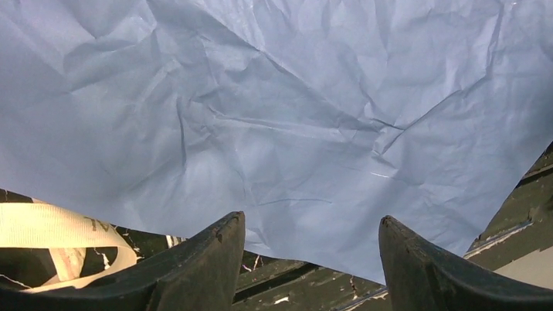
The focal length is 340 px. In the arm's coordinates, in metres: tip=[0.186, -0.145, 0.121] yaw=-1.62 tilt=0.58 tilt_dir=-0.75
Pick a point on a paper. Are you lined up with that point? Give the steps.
Paper: at (322, 110)
Going straight down, the gripper lands at: (254, 146)
Gap right in the picture ≈ 0.051 m
Gap up in the picture ≈ 0.022 m
Picture right, in the arm's axes = (cos(yaw), sin(yaw)) = (cos(-1.62), sin(-1.62)) = (-0.049, -0.999)
Picture up, in the arm's axes = (-sin(yaw), cos(yaw)) = (0.999, -0.049)
Move = gap right × picture right + gap up × picture up = 0.051 × (-0.049, -0.999) + 0.022 × (0.999, -0.049) = (0.019, -0.052) m
Target = tip + move = (0.186, -0.145) + (0.019, -0.052) = (0.205, -0.197) m
Length of the move = √(0.019² + (-0.052)²) = 0.055 m
Lined up (within 0.02 m)? 0.055 ≥ 0.02, so no
